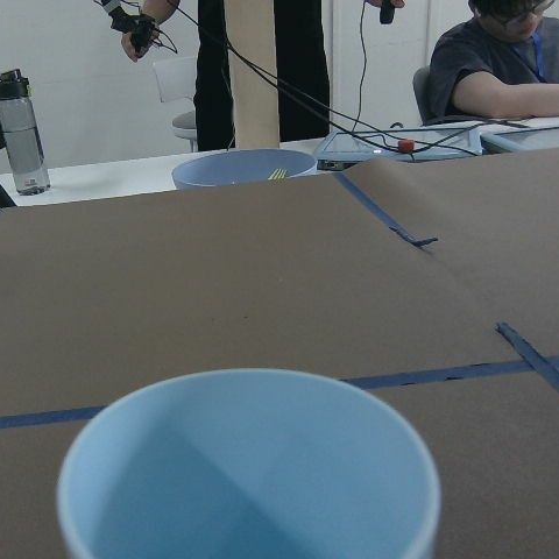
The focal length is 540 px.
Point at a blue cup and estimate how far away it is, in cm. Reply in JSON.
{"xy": [238, 462], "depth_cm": 17.7}
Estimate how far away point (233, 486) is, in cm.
17.8
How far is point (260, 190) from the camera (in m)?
0.610
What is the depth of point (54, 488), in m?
0.239
